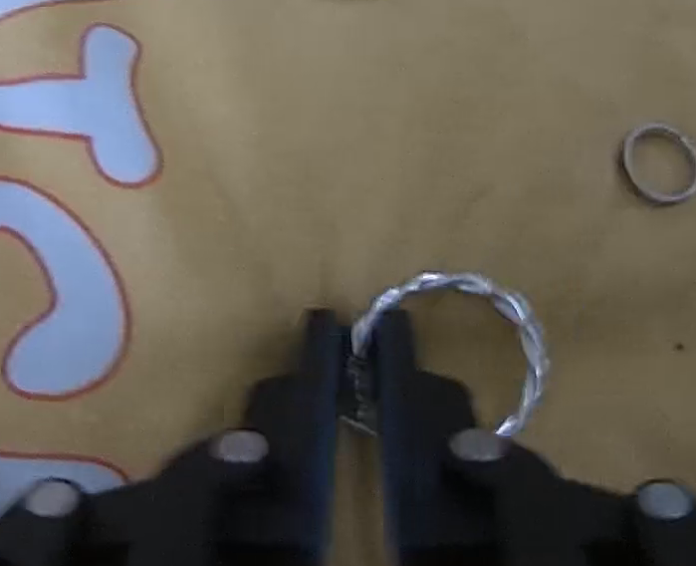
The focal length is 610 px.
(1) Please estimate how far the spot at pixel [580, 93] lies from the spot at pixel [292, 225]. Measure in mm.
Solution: 74 millimetres.
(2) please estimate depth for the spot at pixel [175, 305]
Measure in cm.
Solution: 11.0 centimetres.
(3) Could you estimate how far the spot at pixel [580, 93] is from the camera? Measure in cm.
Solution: 13.1 centimetres.
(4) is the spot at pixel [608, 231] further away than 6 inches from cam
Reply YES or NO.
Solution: NO.
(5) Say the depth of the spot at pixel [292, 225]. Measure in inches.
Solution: 4.6 inches.
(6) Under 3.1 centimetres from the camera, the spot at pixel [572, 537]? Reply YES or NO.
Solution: NO.
